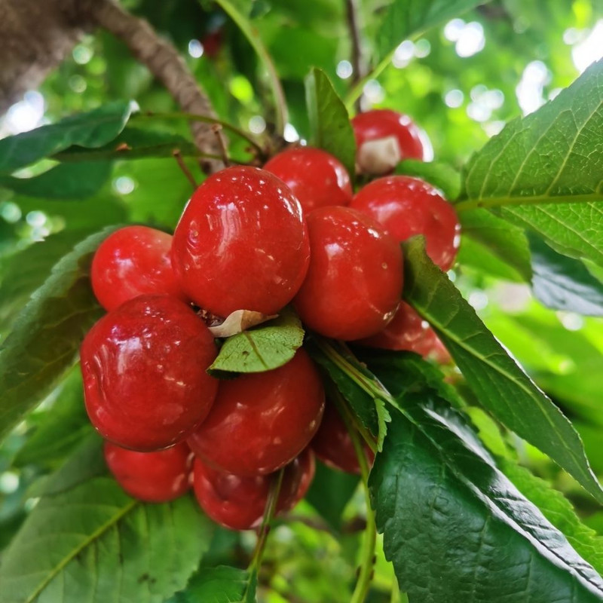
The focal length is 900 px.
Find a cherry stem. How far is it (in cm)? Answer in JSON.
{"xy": [203, 120], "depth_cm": 17.8}
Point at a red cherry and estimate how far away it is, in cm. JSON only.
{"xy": [148, 372], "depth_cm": 13.3}
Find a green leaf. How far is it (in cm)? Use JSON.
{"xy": [132, 147], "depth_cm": 16.7}
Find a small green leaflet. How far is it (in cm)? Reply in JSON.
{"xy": [353, 385], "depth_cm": 14.4}
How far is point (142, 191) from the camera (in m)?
0.237
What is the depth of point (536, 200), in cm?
15.8
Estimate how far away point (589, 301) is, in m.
0.187
